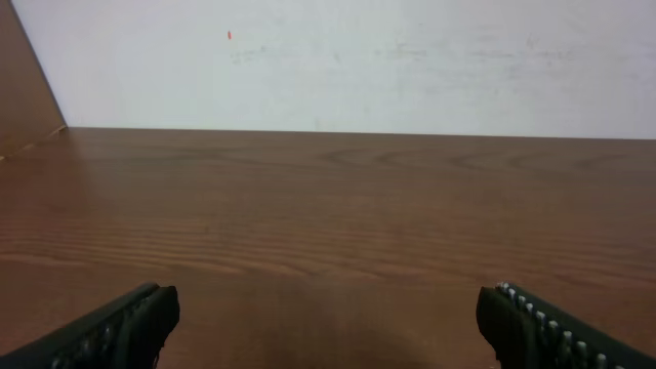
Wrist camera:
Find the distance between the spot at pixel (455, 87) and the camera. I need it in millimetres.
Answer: Somewhere near 564 millimetres.
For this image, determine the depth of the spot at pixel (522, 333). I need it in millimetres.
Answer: About 74 millimetres.
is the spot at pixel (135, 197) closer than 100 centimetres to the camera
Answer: yes
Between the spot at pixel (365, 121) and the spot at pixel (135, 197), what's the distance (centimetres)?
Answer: Estimated: 38.3 centimetres.
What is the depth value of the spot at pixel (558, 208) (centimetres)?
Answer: Approximately 41.4 centimetres.
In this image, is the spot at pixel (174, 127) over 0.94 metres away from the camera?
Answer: no
